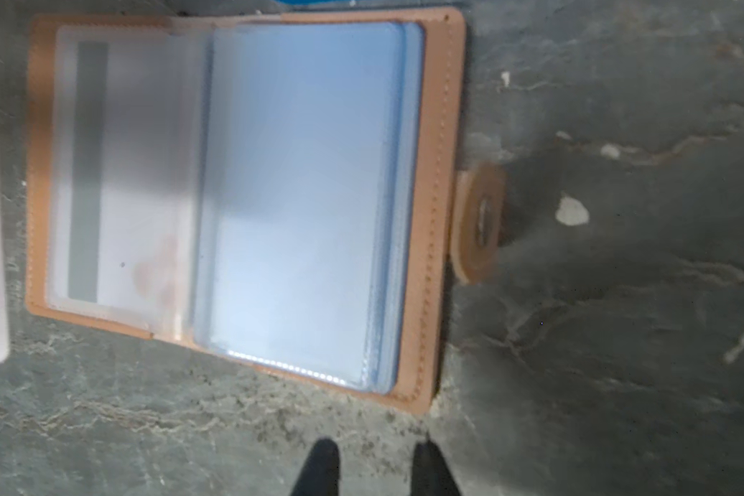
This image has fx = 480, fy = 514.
For alignment with the gripper, which side of the frame should the card holder @ column 231, row 239 be shifted toward?

right

Along the gripper's pointing axis, does a displacement of 3 cm leave the fingertips short of the plane level with the card holder @ column 231, row 239? True or false?

True

